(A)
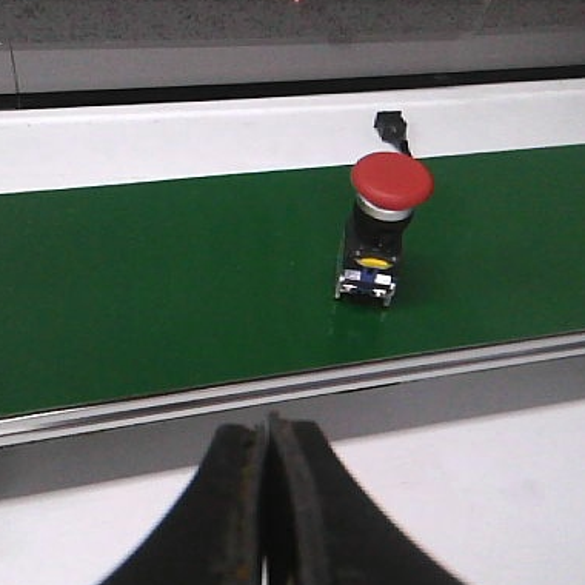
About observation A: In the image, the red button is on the right.
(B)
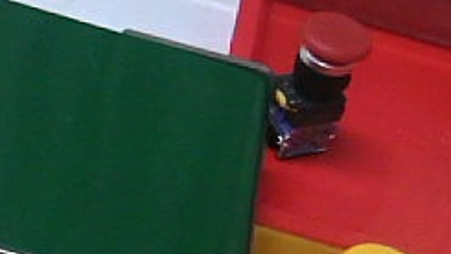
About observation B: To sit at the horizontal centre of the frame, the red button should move left.
